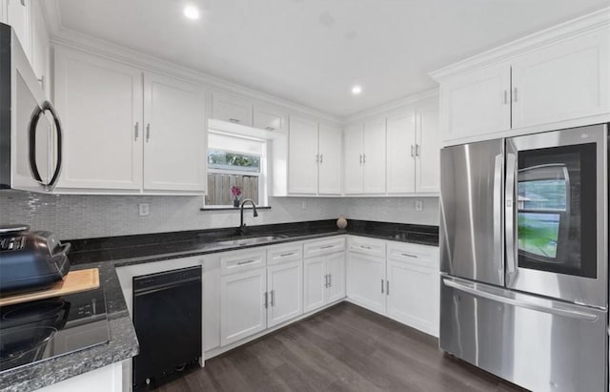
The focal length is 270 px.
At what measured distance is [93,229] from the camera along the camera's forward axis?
85.4 inches

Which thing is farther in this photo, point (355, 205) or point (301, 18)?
point (355, 205)

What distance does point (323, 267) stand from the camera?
315 cm

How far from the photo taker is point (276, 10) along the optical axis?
5.30 feet

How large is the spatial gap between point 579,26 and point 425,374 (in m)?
2.61

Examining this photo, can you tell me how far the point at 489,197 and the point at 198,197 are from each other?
8.53ft

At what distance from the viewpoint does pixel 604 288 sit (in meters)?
1.57

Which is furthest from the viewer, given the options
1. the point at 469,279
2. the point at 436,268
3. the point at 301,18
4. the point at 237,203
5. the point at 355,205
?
the point at 355,205

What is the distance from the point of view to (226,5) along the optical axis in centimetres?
157

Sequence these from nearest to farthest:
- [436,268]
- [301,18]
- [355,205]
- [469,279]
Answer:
1. [301,18]
2. [469,279]
3. [436,268]
4. [355,205]

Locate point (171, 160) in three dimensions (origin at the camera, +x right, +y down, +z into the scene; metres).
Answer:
(-1.15, -0.30, 2.28)

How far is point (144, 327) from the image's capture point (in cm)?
184

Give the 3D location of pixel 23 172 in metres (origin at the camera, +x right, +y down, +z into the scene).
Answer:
(-0.82, -0.07, 0.77)

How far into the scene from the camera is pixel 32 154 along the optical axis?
86 centimetres

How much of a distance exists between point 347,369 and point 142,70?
2911 millimetres

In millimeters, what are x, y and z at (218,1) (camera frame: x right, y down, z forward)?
(-502, -1131, 1543)

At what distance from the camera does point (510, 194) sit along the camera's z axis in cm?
187

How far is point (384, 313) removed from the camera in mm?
3010

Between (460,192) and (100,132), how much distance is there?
2.80 m

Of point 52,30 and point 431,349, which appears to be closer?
point 52,30

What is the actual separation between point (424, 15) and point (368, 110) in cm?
176

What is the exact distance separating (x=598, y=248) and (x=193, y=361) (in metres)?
2.88

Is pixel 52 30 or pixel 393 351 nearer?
pixel 52 30
